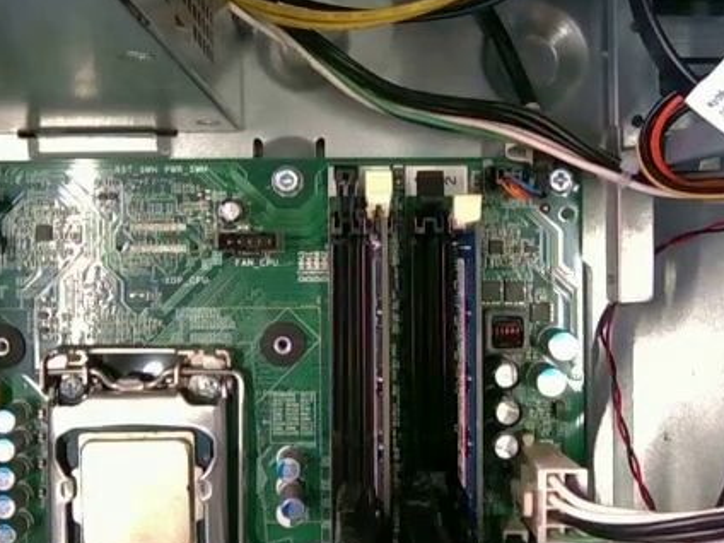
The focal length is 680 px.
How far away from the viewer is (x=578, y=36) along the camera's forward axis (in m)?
0.19

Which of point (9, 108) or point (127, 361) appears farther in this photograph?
point (127, 361)

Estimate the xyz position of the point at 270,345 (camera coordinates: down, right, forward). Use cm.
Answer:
(2.0, -2.4, 18.0)

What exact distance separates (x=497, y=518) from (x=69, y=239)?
0.13 m

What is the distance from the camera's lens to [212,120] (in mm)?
171

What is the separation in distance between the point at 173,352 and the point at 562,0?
145mm

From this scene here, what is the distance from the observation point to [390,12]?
0.15 m

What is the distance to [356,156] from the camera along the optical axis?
0.19m

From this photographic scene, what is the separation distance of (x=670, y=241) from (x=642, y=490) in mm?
72

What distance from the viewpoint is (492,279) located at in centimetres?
18.1

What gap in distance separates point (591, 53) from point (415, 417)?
113 millimetres

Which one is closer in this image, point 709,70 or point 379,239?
point 379,239

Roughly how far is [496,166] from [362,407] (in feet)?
0.24

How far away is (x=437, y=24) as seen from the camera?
0.19 meters

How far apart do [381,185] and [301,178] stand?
25 mm

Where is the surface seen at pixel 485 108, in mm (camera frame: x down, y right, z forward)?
(-43, 32, 177)

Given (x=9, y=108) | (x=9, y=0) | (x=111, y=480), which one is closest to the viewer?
(x=9, y=0)

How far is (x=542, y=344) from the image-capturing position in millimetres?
178

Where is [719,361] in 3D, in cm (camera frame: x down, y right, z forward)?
(2.6, 10.5, 20.1)

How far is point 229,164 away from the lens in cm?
17.9

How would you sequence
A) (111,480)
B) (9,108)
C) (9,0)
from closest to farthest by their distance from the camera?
(9,0), (9,108), (111,480)

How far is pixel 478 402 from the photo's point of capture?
0.16 metres
